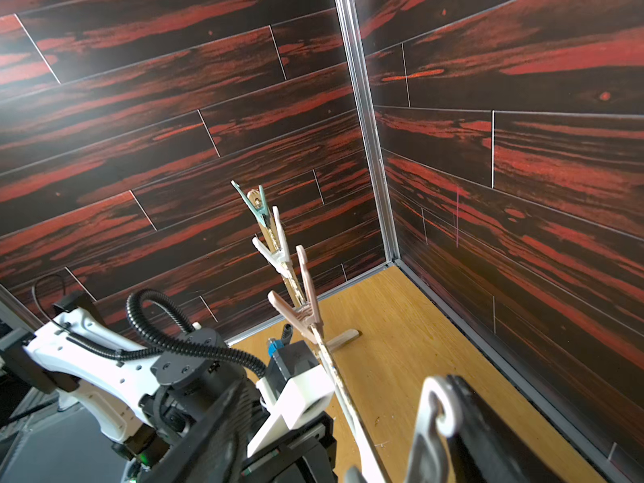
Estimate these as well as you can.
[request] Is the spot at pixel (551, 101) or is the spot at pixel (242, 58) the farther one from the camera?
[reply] The spot at pixel (242, 58)
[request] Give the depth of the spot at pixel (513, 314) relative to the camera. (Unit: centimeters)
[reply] Approx. 49.3 centimeters
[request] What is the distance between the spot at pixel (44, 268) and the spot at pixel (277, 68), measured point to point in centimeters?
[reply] Approx. 76.6 centimeters
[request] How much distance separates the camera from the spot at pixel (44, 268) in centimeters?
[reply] Approx. 74.4 centimeters
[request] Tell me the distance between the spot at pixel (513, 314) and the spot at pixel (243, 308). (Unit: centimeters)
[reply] Approx. 79.1 centimeters
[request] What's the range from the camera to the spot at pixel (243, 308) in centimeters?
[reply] Approx. 95.7 centimeters
